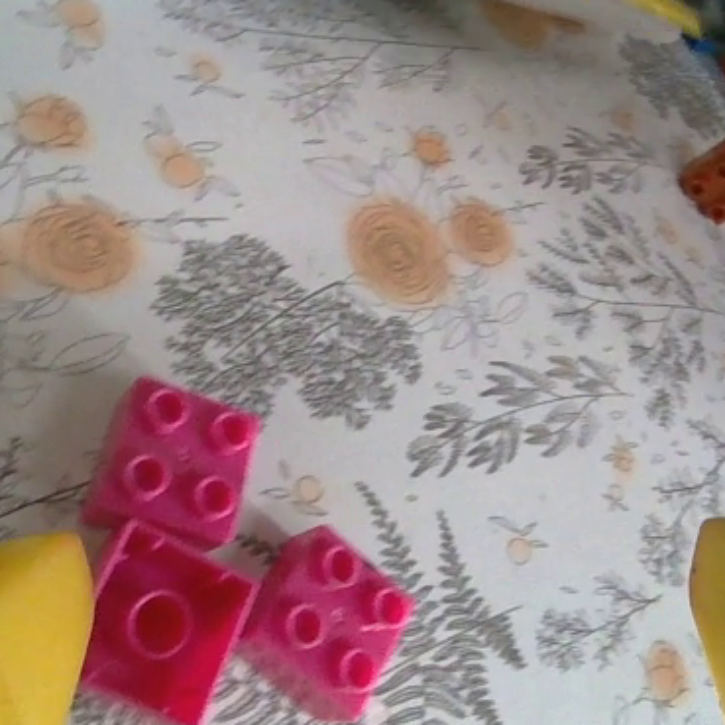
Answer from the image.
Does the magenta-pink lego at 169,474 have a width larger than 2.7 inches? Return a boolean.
False

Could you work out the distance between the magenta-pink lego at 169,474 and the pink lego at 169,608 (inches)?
The distance is about 1 inch.

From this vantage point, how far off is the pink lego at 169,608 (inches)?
I'd say 6 inches.

